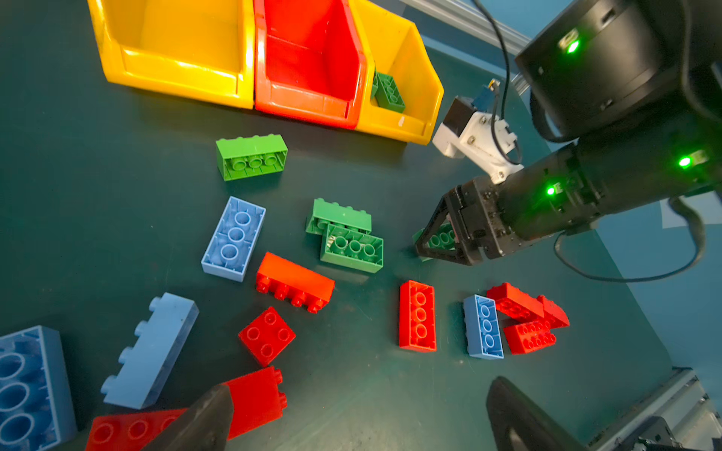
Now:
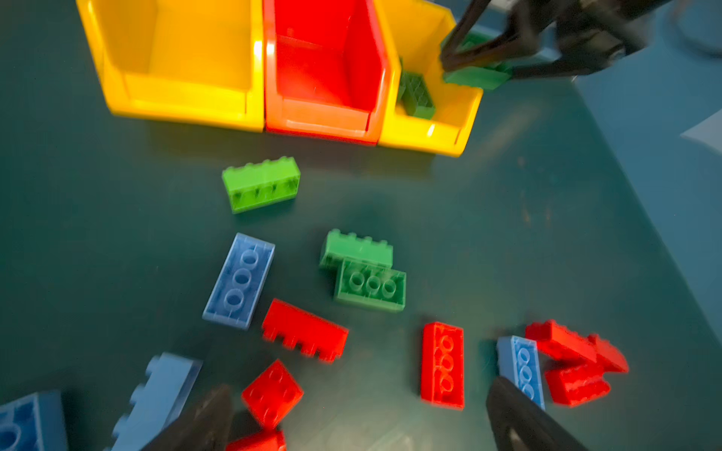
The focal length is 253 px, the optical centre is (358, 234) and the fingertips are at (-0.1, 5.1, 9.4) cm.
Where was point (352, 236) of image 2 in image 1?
[335, 204]
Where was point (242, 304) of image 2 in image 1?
[237, 257]
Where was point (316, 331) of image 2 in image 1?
[306, 280]
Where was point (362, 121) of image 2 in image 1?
[341, 109]
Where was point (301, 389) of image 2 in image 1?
[293, 332]
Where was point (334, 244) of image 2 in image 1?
[319, 209]
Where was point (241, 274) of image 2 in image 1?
[235, 232]
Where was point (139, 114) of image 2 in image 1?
[135, 84]
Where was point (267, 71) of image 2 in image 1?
[257, 57]
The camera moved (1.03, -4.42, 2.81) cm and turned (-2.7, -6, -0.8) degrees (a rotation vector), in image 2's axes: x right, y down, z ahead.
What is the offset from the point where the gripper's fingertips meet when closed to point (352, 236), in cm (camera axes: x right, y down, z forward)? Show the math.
Match in image 1: (335, 204)
Lens distortion: small
Corrected for the turn = (335, 204) rotated by (2.7, 6, 0.8) degrees = (362, 192)
Disparity in y = 192 - 236 = -44 px
Pixels from centre = 192 - 234 = -42 px
Depth = (focal length · move down - pixels from centre · move ahead) / disparity = (253 · (-4.42) - (-42) · 2.81) / (-44) = (-1118.26 - (-118.02)) / (-44) = -1000.24 / (-44) = 22.7 cm
Right of the camera = (x - centre x) · depth / focal length = (352 - 358) · 22.7 / 253 = -0.5 cm
Down from the camera = (y - centre y) · depth / focal length = (236 - 234) · 22.7 / 253 = 0.2 cm
From the fingertips = (right, down, depth) - fingertips = (-0.5, 0.2, 22.7) - (-0.1, 5.1, 9.4) = (-0.4, -4.9, 13.3) cm
Would the fingertips close on that exact spot? no
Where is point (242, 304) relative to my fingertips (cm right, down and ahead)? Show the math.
Match in image 1: (237, 257)
Lens distortion: small
Corrected for the turn = (237, 257) rotated by (2.7, 6, 0.8) degrees = (268, 243)
Disparity in y = 243 - 304 = -61 px
Pixels from centre = 243 - 234 = 9 px
Depth = (focal length · move down - pixels from centre · move ahead) / disparity = (253 · (-4.42) - 9 · 2.81) / (-61) = (-1118.26 - 25.29) / (-61) = -1143.55 / (-61) = 18.7 cm
Right of the camera ≈ -8.5 cm
Down from the camera ≈ 4.7 cm
From the fingertips = (right, down, depth) - fingertips = (-8.5, 4.7, 18.7) - (-0.1, 5.1, 9.4) = (-8.4, -0.4, 9.3) cm
Would the fingertips close on that exact spot? no
